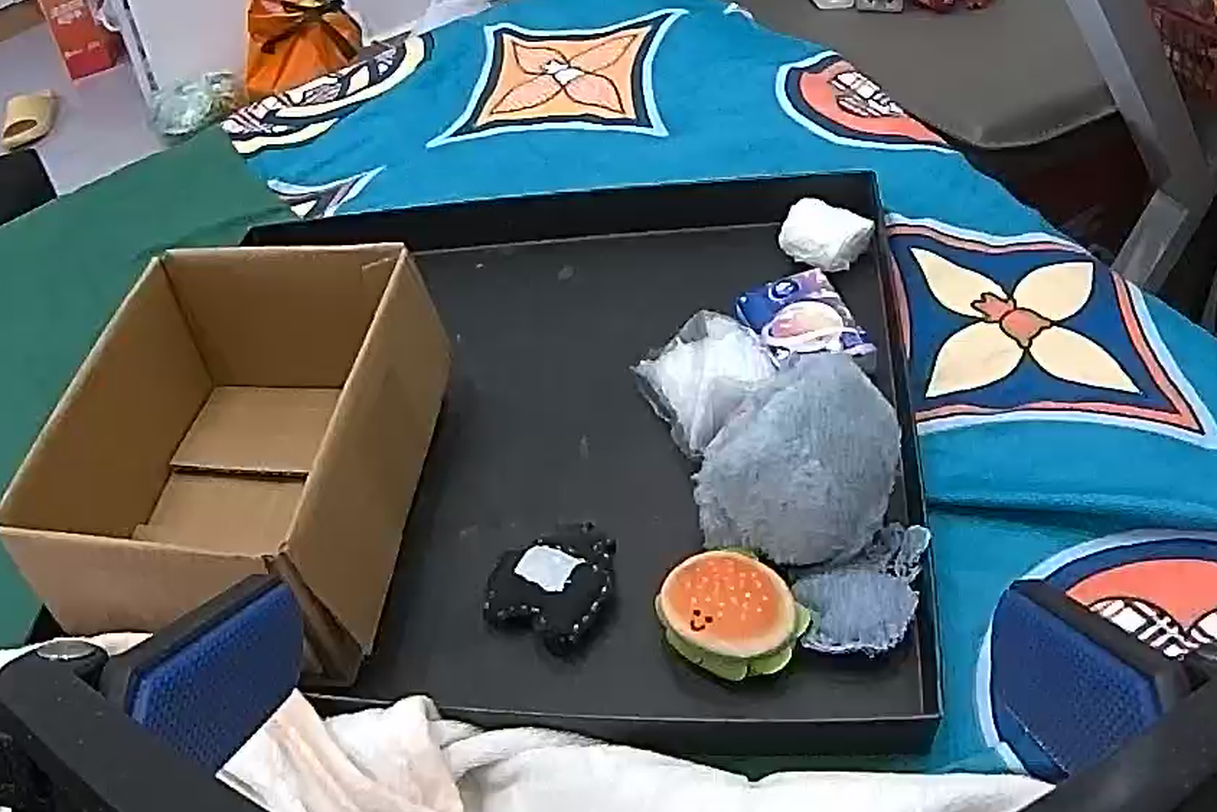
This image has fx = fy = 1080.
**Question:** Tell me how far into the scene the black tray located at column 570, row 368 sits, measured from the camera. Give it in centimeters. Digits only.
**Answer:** 57.7

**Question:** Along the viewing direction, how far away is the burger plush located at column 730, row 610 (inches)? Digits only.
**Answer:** 16.5

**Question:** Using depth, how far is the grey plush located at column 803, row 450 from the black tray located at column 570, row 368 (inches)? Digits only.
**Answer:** 7.4

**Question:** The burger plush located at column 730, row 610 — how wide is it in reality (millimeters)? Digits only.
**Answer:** 62

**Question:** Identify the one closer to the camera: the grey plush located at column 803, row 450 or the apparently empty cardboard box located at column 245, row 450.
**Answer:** grey plush

